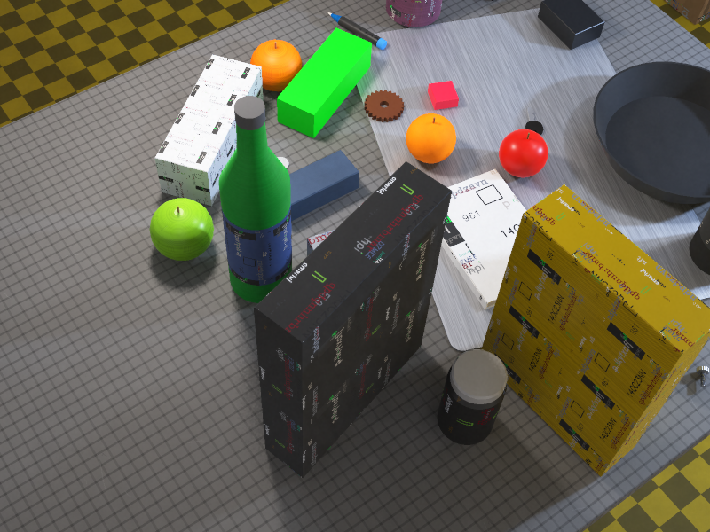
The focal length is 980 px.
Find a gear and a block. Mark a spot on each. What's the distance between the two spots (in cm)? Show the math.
Gear: at (383, 112), depth ≈ 134.7 cm
Block: at (324, 82), depth ≈ 132.0 cm
Gap across the image ≈ 8.8 cm
Depth gap = 134.7 - 132.0 = 2.7 cm
Distance = √(gap across the image² + depth gap²) = √(8.8² + 2.7²) = 9.2 cm
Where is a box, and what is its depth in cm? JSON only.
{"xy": [206, 130], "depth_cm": 123.7}
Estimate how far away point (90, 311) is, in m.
1.164
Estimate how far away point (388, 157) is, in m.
1.312
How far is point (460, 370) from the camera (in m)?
1.010
